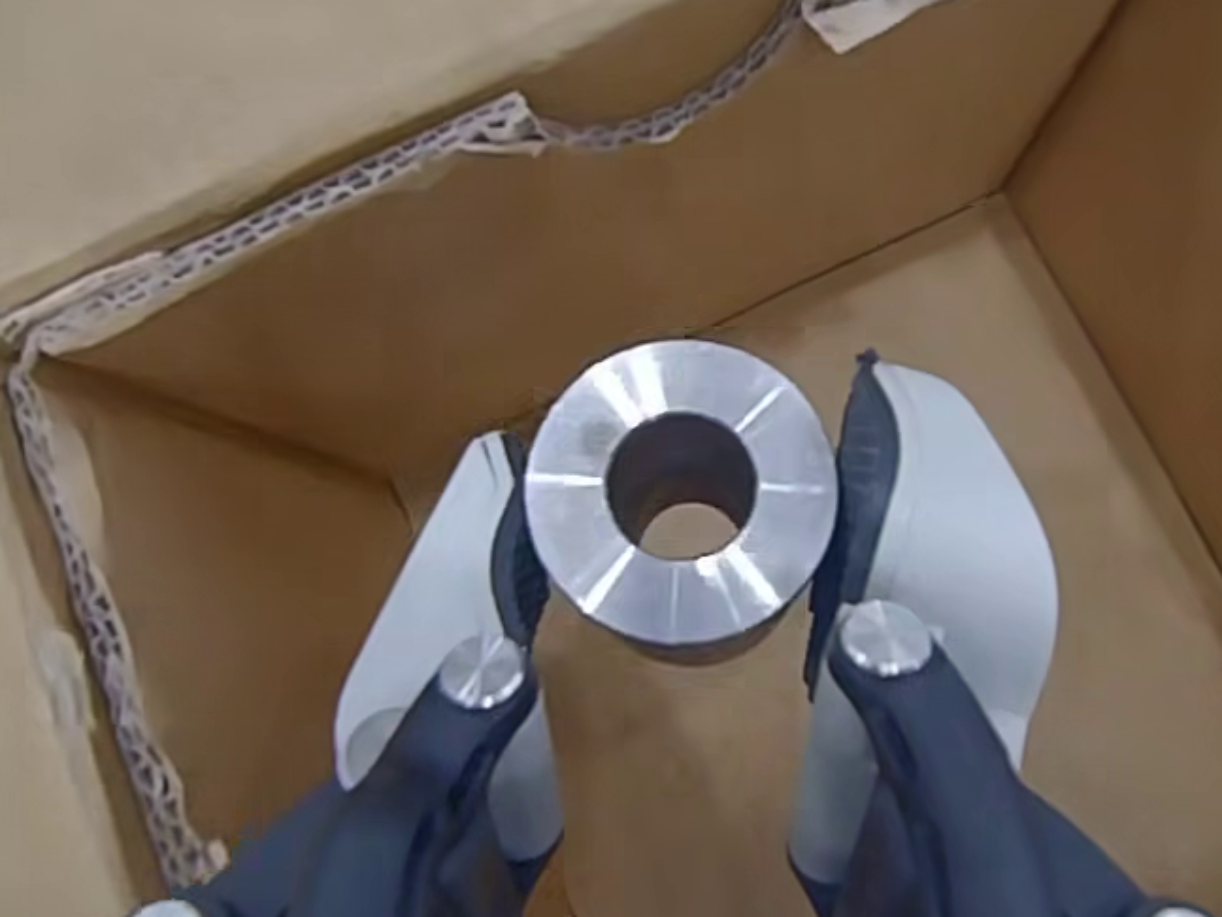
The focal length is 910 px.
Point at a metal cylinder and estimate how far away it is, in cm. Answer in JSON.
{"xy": [657, 425], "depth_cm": 11.3}
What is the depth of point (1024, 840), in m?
0.07
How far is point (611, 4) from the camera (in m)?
0.14
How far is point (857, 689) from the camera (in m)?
0.09
